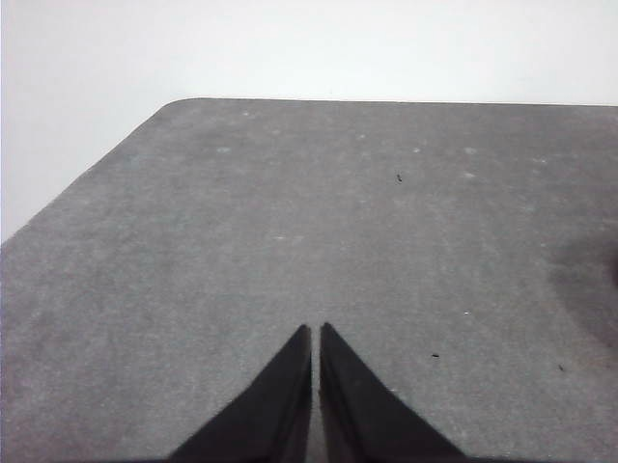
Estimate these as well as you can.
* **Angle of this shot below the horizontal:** 33 degrees
